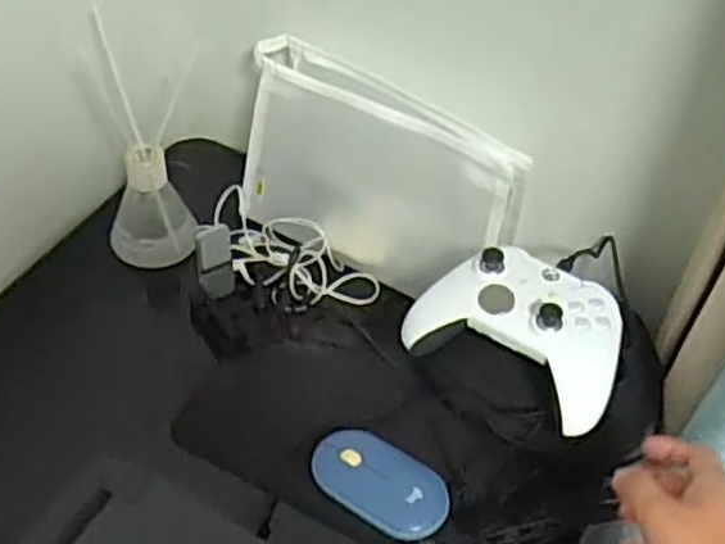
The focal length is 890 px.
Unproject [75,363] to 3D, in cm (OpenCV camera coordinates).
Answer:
(-26.7, 8.5, 82.2)

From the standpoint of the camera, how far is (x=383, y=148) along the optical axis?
2.413ft

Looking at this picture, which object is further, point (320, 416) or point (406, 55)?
point (406, 55)

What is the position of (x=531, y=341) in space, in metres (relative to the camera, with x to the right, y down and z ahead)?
(0.117, 0.048, 0.613)

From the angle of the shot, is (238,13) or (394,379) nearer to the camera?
(394,379)

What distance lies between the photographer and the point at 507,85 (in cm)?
77.1

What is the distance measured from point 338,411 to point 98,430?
26.9cm

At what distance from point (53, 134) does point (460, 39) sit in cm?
35.9

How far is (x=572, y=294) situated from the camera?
63.0 cm

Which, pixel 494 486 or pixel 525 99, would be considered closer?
pixel 494 486

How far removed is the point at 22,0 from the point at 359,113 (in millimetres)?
278

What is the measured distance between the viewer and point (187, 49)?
0.875 m

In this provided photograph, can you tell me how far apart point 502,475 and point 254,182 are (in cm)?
34.2

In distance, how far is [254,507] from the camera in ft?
2.003

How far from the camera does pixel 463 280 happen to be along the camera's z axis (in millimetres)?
653

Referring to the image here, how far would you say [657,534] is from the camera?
446mm

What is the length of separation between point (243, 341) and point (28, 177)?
22.9 centimetres

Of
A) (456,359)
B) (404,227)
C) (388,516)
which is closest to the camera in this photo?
(388,516)

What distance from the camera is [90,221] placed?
0.813 meters

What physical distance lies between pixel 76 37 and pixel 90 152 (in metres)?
0.102

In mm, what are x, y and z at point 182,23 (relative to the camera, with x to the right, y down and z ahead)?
(-174, -241, 861)

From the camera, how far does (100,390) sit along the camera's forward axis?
841mm

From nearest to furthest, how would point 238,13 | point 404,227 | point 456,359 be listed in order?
point 456,359 < point 404,227 < point 238,13
